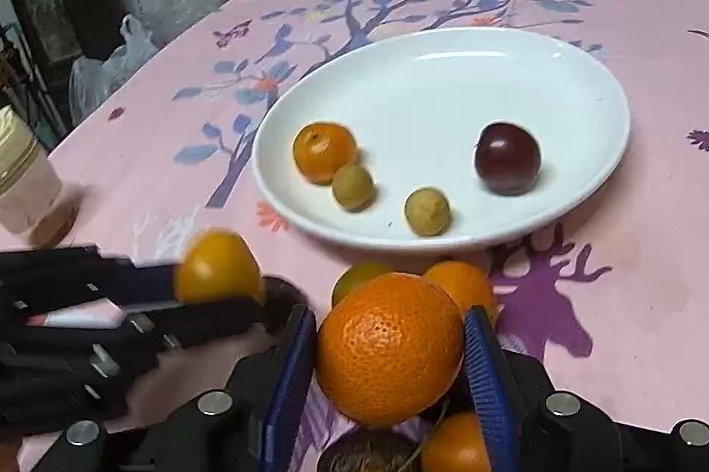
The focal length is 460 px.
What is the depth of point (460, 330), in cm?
11.8
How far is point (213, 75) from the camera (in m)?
0.497
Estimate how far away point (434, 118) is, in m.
0.337
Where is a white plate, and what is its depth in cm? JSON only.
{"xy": [418, 97], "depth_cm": 36.5}
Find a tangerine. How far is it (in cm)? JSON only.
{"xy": [389, 344], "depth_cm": 10.7}
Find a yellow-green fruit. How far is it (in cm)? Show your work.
Pixel: (426, 210)
Edge pixels: (406, 219), (449, 205)
Size in the image = √((449 - 406)² + (219 - 205)²) = 45 px
Actual size ≈ 2.4 cm
Depth = focal length × actual size / size in the image = 460 × 2.4 / 45 = 24.5 cm
